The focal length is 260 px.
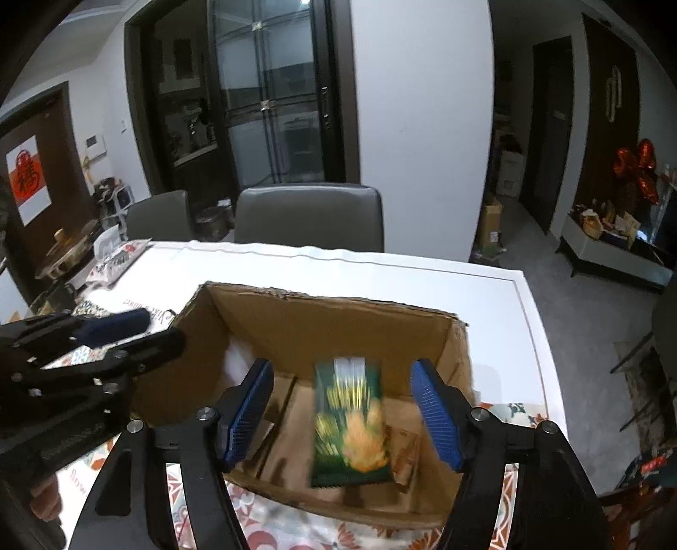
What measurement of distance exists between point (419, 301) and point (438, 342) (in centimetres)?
21.4

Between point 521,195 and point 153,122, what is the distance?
380.8 centimetres

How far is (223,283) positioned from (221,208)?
7.367 feet

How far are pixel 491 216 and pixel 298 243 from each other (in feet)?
3.356

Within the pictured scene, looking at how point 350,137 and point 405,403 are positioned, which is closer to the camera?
point 405,403

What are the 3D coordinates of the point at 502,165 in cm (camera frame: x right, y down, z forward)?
(193.0, -152.4, 244.9)

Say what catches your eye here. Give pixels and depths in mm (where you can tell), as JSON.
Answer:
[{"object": "green cracker packet", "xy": [349, 423]}, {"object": "cardboard box", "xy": [339, 322], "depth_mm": 211}]

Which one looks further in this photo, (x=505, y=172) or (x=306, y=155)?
(x=505, y=172)

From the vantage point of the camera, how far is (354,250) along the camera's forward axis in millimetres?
554

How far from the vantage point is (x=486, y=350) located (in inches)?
12.75

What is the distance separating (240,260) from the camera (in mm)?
532

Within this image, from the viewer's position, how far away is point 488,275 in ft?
1.462

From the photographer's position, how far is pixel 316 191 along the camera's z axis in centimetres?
55.0

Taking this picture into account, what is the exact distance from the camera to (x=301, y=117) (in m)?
1.099

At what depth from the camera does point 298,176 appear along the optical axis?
1.338 metres

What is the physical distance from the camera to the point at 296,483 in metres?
0.212

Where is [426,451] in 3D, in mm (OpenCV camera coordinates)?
(78, 147, 199)

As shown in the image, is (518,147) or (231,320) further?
(518,147)
